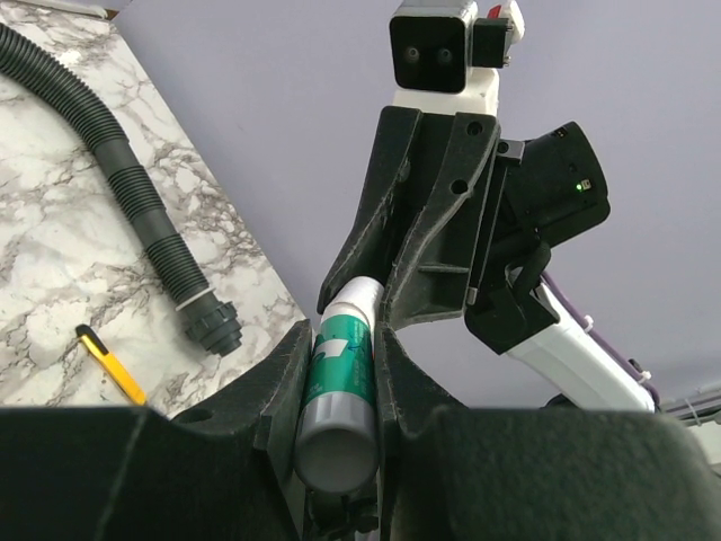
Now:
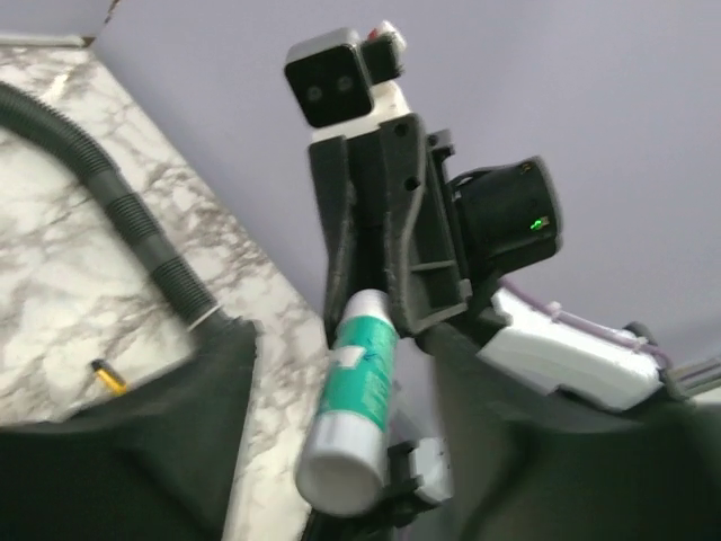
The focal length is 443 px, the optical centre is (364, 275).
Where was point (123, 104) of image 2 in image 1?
[138, 79]
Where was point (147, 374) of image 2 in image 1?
[130, 346]
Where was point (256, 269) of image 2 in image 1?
[249, 260]
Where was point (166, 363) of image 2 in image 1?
[151, 338]
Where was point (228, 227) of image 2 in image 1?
[226, 215]
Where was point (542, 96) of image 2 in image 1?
[549, 126]
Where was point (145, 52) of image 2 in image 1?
[167, 33]
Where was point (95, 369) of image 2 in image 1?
[78, 334]
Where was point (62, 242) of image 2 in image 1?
[62, 204]
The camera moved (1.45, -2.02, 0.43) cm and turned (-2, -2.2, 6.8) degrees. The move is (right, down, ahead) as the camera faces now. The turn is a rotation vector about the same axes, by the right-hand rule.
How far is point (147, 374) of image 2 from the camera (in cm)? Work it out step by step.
In image 1: (130, 346)
Lens distortion: small
Without the rotation = (130, 346) rotated by (2, 2.2, -6.8) degrees = (161, 355)
Shift in y = 355 − 374 = -19 px
Pixels from centre = 355 − 275 = 80 px
Depth = (focal length × move down − pixels from centre × move ahead) / shift = (443 × (-2.02) − 80 × 0.43) / (-19) = (-894.86 − 34.4) / (-19) = -929.26 / (-19) = 48.9 cm
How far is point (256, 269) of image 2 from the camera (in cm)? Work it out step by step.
In image 1: (249, 260)
Lens distortion: small
Without the rotation = (249, 260) rotated by (2, 2.2, -6.8) degrees = (265, 257)
Shift in y = 257 − 269 = -12 px
Pixels from centre = 257 − 275 = -18 px
Depth = (focal length × move down − pixels from centre × move ahead) / shift = (443 × (-2.02) − (-18) × 0.43) / (-12) = (-894.86 − (-7.74)) / (-12) = -887.12 / (-12) = 73.9 cm
